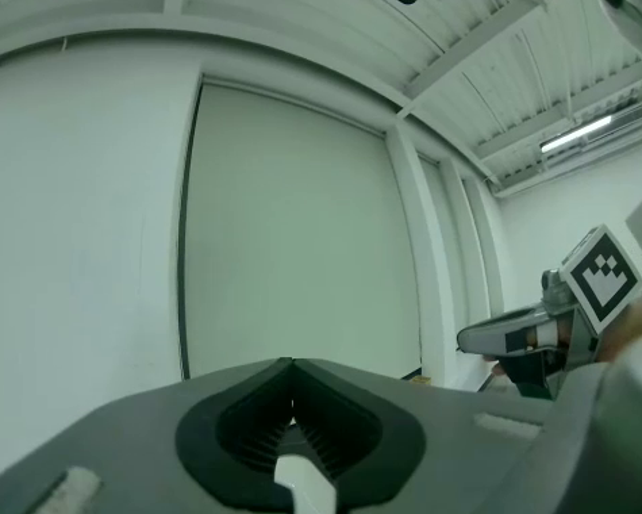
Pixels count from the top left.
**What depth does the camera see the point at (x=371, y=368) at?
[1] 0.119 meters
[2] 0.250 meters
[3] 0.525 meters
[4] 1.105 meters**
4

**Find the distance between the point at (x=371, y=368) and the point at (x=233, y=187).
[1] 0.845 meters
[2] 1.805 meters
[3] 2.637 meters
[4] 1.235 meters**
4

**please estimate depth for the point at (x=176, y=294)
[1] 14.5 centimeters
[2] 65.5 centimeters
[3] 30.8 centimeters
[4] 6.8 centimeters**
2

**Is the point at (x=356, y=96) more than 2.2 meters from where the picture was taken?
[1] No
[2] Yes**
1

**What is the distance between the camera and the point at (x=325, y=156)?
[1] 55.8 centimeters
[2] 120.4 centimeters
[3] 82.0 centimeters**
2

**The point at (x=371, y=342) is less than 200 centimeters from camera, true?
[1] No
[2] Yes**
2

